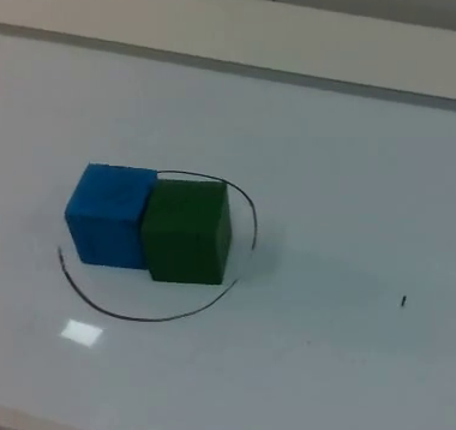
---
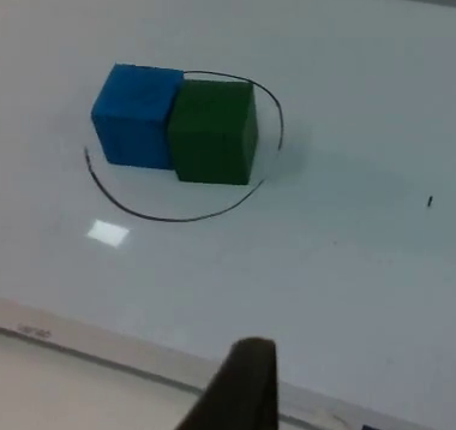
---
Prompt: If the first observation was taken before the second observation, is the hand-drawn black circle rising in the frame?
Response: yes

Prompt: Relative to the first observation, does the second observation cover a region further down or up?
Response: down

